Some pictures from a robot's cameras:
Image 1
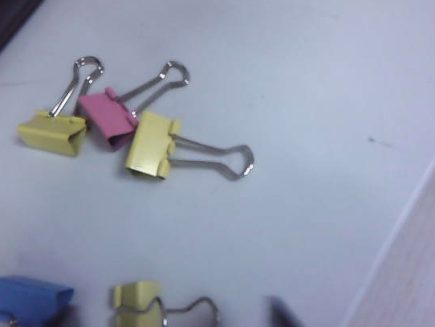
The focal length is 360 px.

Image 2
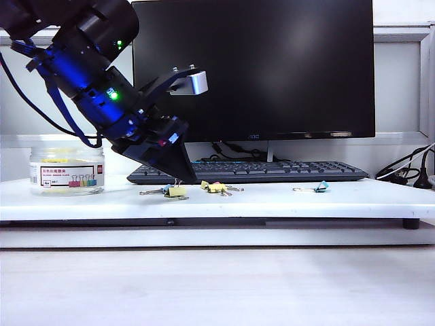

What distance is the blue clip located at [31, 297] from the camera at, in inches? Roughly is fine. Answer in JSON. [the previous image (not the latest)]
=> {"value_in": 5}
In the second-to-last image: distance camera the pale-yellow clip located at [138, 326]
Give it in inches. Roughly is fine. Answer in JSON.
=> {"value_in": 5}
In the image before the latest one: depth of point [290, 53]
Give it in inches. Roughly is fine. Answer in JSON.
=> {"value_in": 6}
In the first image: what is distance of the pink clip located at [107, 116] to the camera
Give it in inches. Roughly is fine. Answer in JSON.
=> {"value_in": 6}
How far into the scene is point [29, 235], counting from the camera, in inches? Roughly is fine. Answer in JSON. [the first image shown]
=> {"value_in": 6}
